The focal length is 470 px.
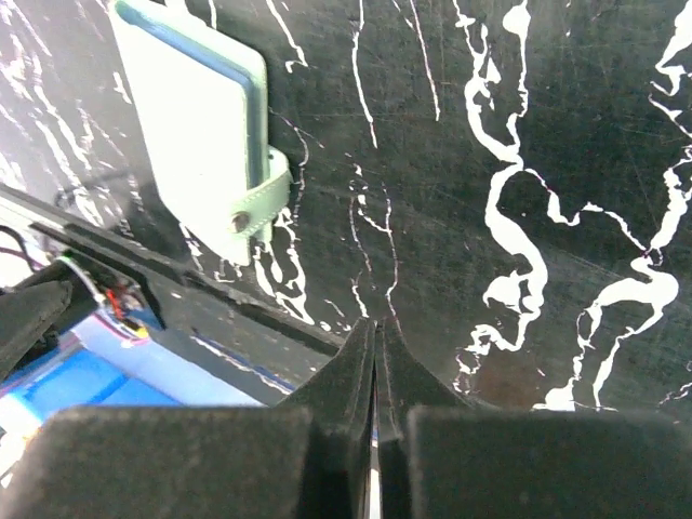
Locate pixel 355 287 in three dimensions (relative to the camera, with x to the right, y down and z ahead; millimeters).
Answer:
(5, 14, 238)

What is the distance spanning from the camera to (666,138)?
11.6 centimetres

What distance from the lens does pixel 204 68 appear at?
7.04 inches

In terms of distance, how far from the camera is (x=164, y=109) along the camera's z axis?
0.21 metres

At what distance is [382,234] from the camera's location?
0.665 ft

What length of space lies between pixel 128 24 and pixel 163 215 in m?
0.15

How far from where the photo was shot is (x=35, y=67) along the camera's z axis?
302 millimetres

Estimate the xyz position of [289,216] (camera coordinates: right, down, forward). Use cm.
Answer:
(-2.8, -2.1, 23.6)

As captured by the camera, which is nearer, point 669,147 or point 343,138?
point 669,147

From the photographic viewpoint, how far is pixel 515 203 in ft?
0.51

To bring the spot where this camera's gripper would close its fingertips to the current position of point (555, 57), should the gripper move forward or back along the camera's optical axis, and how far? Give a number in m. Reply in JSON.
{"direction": "back", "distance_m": 0.028}

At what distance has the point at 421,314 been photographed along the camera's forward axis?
220 millimetres

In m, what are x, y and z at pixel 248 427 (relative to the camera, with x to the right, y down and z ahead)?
(-0.007, 0.012, 0.034)

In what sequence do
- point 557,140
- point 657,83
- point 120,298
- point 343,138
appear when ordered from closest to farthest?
point 657,83, point 557,140, point 343,138, point 120,298

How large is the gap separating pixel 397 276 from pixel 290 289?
0.283ft

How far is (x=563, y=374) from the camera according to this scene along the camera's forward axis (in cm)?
18.7

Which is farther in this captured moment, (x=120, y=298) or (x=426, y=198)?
(x=120, y=298)

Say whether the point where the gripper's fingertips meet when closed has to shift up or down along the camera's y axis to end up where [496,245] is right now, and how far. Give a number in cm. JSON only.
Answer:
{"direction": "up", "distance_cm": 2.6}

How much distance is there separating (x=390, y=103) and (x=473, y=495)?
0.488 ft

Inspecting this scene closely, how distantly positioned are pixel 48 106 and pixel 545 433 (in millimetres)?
378

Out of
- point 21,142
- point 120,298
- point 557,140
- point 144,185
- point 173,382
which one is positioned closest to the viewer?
point 557,140

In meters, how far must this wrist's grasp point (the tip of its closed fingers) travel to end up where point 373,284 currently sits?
0.08

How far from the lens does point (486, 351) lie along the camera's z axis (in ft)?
0.68

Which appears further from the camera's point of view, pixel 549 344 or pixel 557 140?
pixel 549 344

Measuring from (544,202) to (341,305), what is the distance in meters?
0.14

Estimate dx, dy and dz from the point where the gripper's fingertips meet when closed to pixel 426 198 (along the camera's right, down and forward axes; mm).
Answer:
(21, -44, 28)

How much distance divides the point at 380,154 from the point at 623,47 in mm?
88
